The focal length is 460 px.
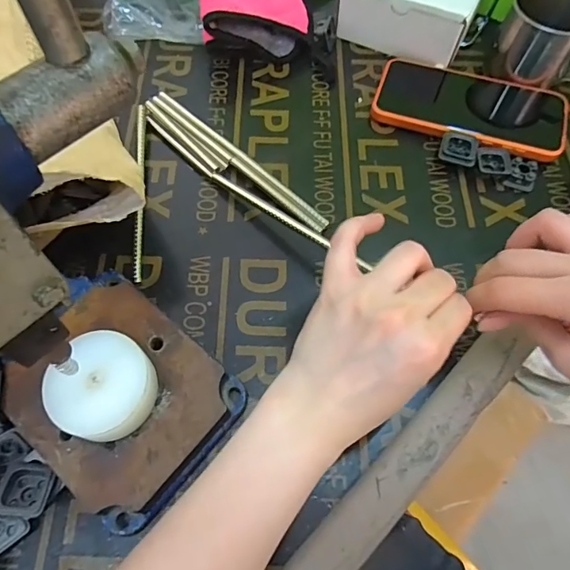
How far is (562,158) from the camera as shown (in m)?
0.415

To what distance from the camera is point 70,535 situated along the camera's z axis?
28.4 centimetres

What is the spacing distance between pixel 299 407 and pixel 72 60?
19.4cm

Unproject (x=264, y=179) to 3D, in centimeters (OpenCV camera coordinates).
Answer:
(-1.8, -8.8, 38.4)

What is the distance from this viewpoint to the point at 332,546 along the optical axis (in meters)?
0.285

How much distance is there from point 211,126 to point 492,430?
26.87 inches

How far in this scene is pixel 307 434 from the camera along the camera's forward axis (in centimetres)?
25.0

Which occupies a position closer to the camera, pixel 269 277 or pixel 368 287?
pixel 368 287

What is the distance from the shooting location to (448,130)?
0.408 meters

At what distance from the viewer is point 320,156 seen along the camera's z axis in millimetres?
408

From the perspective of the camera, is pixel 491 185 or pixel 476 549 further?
pixel 476 549

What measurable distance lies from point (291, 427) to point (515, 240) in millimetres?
176

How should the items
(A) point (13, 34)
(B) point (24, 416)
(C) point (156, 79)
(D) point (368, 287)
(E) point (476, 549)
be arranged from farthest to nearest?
(E) point (476, 549) → (C) point (156, 79) → (A) point (13, 34) → (B) point (24, 416) → (D) point (368, 287)

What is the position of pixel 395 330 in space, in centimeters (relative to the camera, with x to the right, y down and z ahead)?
(5.5, 2.2, 23.8)

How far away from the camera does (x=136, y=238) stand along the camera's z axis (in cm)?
35.9

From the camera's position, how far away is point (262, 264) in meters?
0.364

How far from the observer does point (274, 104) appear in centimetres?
43.1

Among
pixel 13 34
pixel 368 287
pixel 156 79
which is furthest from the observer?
pixel 156 79

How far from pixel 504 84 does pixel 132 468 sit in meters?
0.458

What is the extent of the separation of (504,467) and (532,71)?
2.034 feet

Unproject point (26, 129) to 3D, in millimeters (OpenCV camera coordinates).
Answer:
(-80, -48, 136)

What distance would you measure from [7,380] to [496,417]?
76.0 cm
